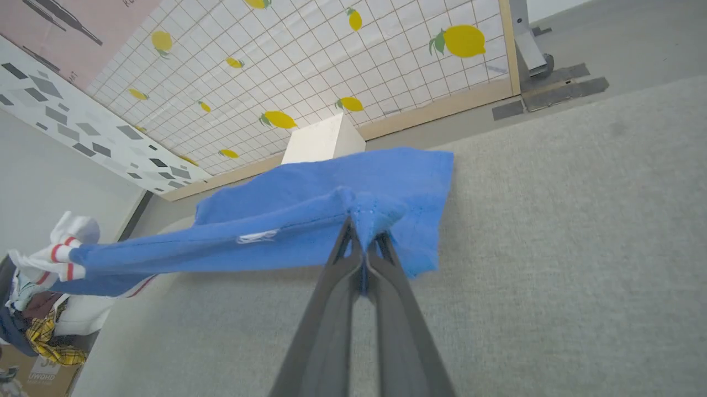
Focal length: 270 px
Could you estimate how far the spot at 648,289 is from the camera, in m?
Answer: approx. 0.144 m
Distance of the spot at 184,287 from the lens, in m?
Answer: approx. 0.386 m
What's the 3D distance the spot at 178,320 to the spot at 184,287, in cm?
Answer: approx. 4.9 cm
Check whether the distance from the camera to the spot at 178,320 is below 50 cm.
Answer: yes
